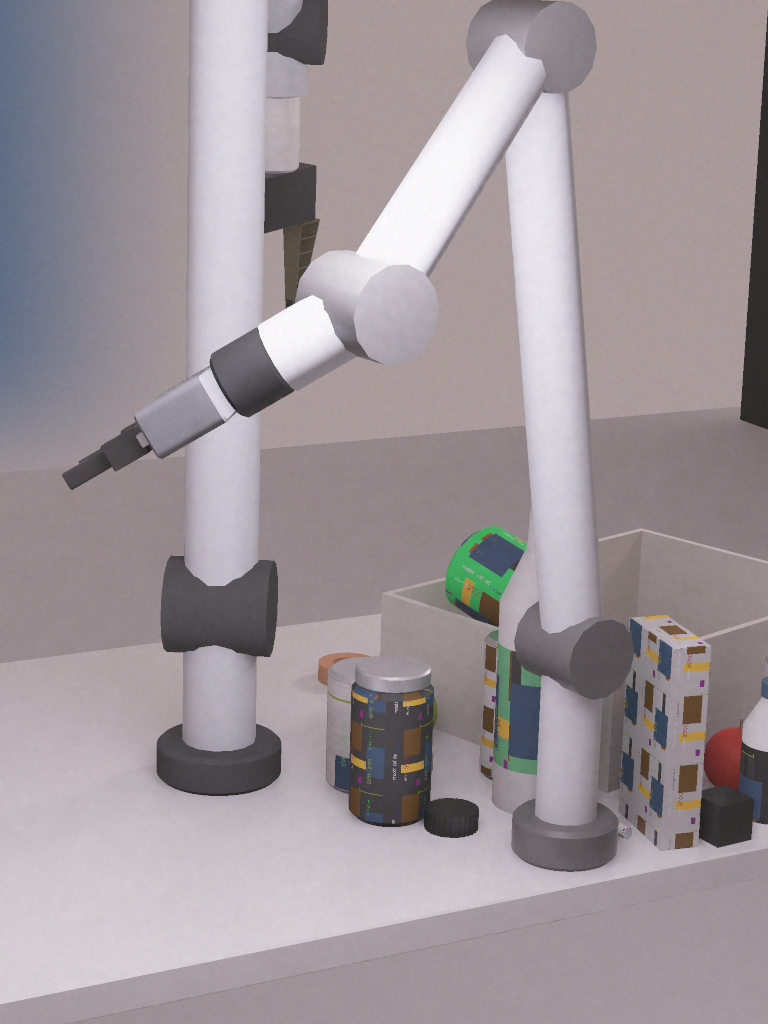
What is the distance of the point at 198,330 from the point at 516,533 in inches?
166.62

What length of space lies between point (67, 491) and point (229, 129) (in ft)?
15.202

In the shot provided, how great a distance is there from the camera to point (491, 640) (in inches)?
79.93

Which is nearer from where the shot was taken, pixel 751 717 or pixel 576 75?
pixel 576 75

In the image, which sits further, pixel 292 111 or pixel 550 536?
pixel 292 111

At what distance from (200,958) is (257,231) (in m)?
0.625

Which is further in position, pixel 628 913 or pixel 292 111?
pixel 628 913

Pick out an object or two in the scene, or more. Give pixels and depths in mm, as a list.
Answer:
- box (664, 732): 1887 mm
- block (725, 816): 1915 mm

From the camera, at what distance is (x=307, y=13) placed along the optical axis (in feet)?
6.947

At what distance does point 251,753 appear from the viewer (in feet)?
6.596

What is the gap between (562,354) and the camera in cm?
174.7

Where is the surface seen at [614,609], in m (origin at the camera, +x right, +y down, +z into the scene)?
(0.254, 0.107, 2.467)

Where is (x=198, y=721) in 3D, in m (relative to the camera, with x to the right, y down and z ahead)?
(-0.167, 0.188, 2.011)

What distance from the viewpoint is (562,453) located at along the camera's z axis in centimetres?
177.2

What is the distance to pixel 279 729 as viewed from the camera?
217.4cm

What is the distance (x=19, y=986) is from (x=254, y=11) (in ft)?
2.688

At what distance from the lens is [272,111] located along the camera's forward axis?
2.167m

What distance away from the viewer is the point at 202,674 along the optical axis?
1998 mm
